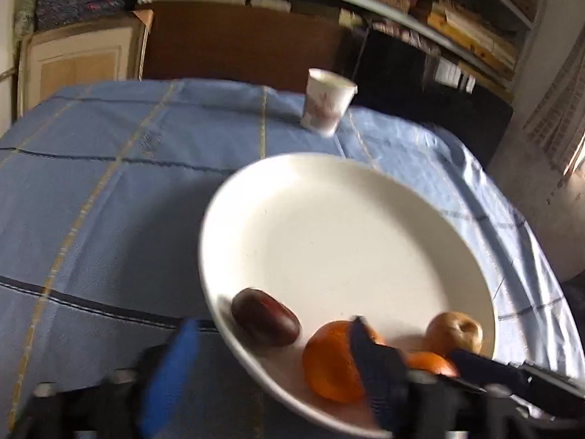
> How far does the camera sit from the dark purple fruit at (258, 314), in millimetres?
Approximately 144 mm
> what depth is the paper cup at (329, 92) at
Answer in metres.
Approximately 0.332 m
